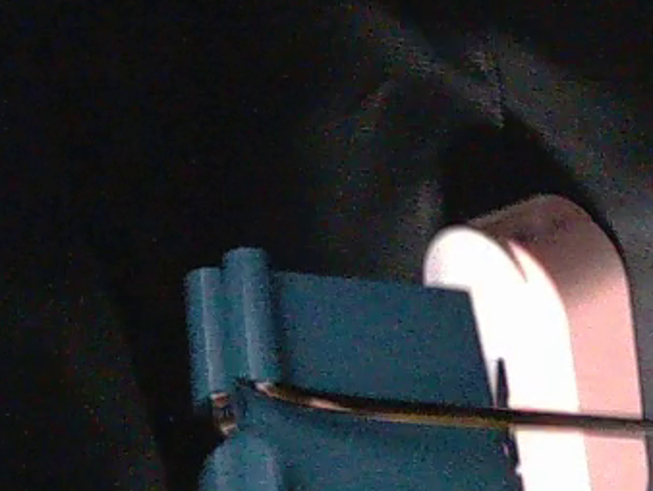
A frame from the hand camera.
The actual distance between the blue binder clip located at x=354, y=488 and point x=223, y=410 is close to 0.016 m.
The distance from the camera to the blue binder clip located at x=354, y=488 comes out to 0.077 m.
From where the picture was taken, point x=453, y=395 is about 0.087 m away.
The estimated depth of point x=449, y=383 from the camera is 0.088 m.
Measured point to point, point x=213, y=310 and point x=335, y=480 are 0.023 m apart.
The actual distance between point x=412, y=317 and point x=449, y=383 is close to 0.009 m.
The distance separating point x=449, y=298 and point x=453, y=395 is roughly 0.013 m.
